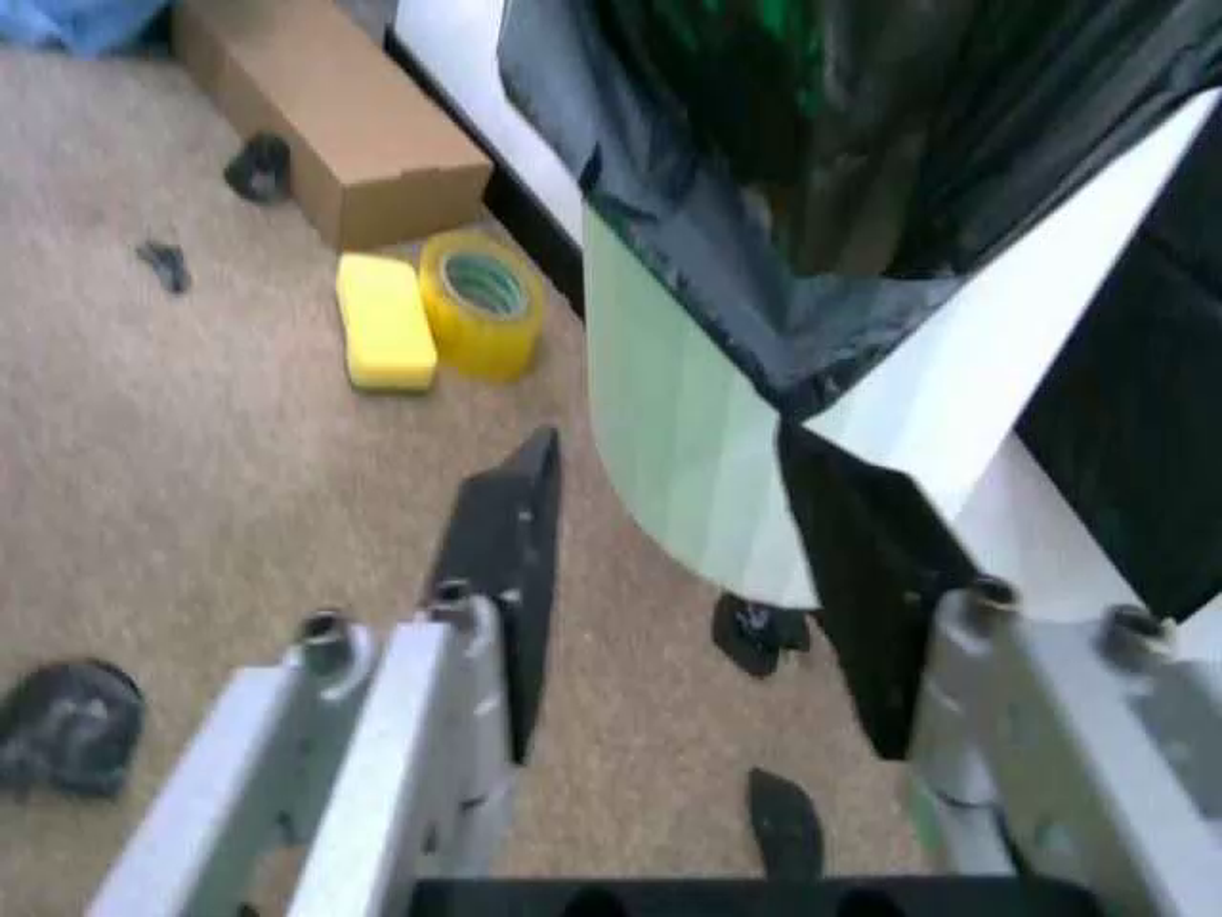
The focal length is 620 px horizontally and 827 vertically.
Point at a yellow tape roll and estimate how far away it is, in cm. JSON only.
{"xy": [482, 291], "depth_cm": 61.5}
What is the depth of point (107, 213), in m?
0.492
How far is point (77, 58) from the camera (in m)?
0.582
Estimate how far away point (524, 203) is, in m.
0.715
